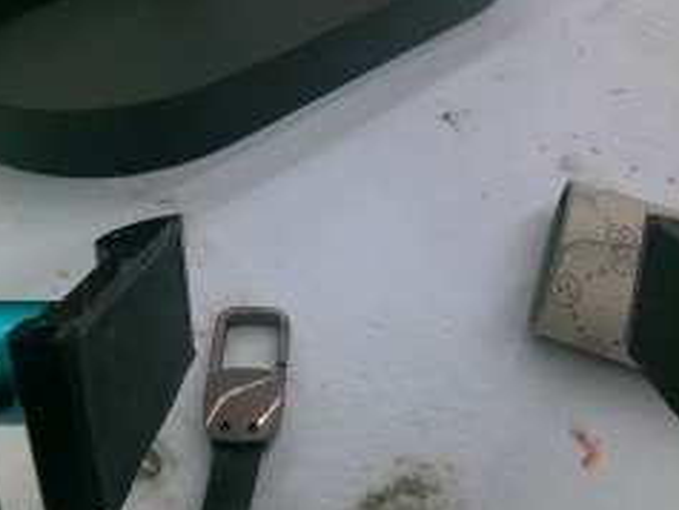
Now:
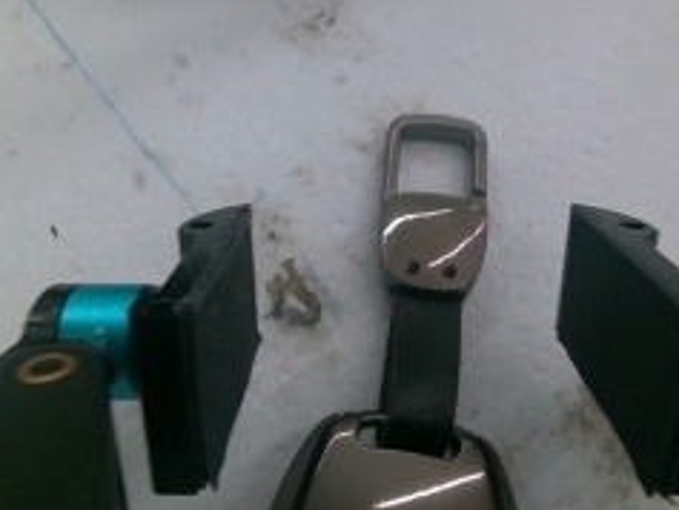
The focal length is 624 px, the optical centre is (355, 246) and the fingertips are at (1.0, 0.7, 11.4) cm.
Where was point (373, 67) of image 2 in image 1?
[212, 270]
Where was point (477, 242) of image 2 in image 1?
[275, 403]
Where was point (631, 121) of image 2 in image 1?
[403, 298]
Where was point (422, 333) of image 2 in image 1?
[229, 477]
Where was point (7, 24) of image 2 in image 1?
out of view
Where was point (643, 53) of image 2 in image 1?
[414, 245]
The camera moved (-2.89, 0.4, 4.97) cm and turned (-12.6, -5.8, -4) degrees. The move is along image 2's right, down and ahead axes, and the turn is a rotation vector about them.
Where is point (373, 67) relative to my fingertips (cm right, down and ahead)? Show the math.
In image 1: (212, 270)
Lens distortion: small
With the camera's turn undone = (212, 270) rotated by (12.6, 5.8, 4) degrees = (279, 124)
Shift in x = 279 - 373 = -94 px
Pixels from centre = 279 - 355 = -76 px
Depth = (focal length * move right - pixels from centre * move ahead) / shift = (624 * (-2.89) - (-76) * 4.97) / (-94) = (-1803.36 - (-377.72)) / (-94) = -1425.64 / (-94) = 15.2 cm
Right of the camera = (x - centre x) * depth / focal length = (373 - 355) * 15.2 / 624 = 0.4 cm
Down from the camera = (y - centre y) * depth / focal length = (67 - 246) * 15.2 / 624 = -4.4 cm
Offset = (right, down, depth) - fingertips = (0.4, -4.4, 15.2) - (1.0, 0.7, 11.4) = (-0.6, -5.1, 3.8) cm
Would closing now pinch that exact spot? no
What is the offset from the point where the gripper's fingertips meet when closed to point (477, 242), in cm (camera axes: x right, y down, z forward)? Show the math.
In image 1: (275, 403)
Lens distortion: small
With the camera's turn undone = (275, 403) rotated by (12.6, 5.8, 4) degrees = (335, 258)
Shift in x = 335 - 477 = -142 px
Pixels from centre = 335 - 355 = -20 px
Depth = (focal length * move right - pixels from centre * move ahead) / shift = (624 * (-2.89) - (-20) * 4.97) / (-142) = (-1803.36 - (-99.4)) / (-142) = -1703.96 / (-142) = 12.0 cm
Right of the camera = (x - centre x) * depth / focal length = (477 - 355) * 12.0 / 624 = 2.3 cm
Down from the camera = (y - centre y) * depth / focal length = (242 - 246) * 12.0 / 624 = -0.1 cm
Offset = (right, down, depth) - fingertips = (2.3, -0.1, 12.0) - (1.0, 0.7, 11.4) = (1.3, -0.8, 0.6) cm
Would closing now pinch that exact spot? maybe
